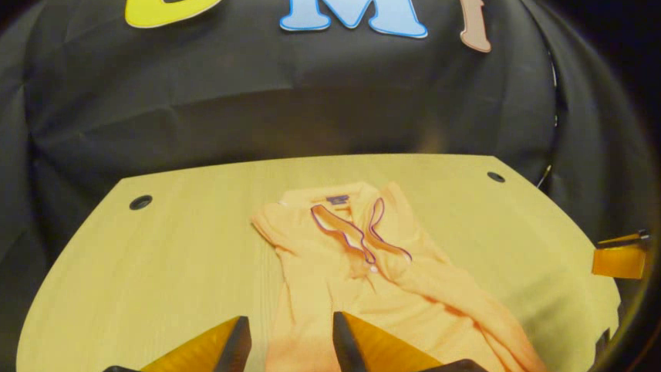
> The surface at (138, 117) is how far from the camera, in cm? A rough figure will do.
Estimated at 50 centimeters.
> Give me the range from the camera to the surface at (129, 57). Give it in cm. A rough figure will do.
Looks like 42 centimeters.
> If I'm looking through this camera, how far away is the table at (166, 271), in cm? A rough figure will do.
Roughly 27 centimeters from the viewpoint.
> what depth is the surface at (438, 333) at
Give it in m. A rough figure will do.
0.21 meters or so.
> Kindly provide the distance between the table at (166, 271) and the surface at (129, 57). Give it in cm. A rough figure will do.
Around 66 centimeters.
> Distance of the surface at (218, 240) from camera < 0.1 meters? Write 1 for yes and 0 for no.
0
